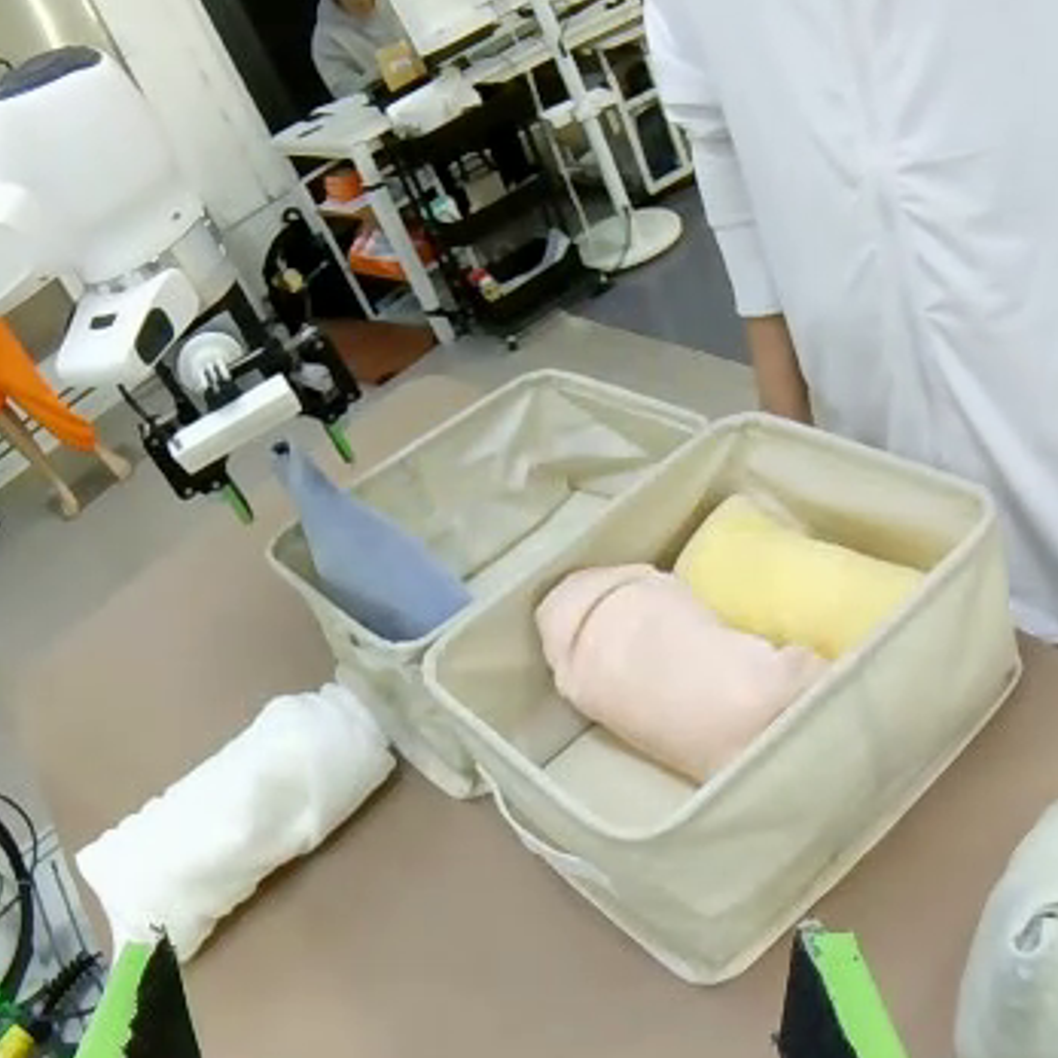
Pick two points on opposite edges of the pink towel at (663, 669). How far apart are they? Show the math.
Real size: about 9.2 cm
Endpoints: (625, 741), (699, 604)
Size in pixels = sqrt((699 - 625)^2 + (741 - 604)^2) = 156 px
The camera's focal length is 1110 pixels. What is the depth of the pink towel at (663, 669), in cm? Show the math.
Distance = focal length * real size / size in pixels = 1110 * 9.2 / 156 = 65.5 cm
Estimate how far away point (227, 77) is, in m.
4.035
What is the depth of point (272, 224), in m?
4.367
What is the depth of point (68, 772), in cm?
94.7
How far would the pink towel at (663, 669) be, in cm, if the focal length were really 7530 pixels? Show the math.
Distance = focal length * real size / size in pixels = 7530 * 9.2 / 156 = 444.1 cm
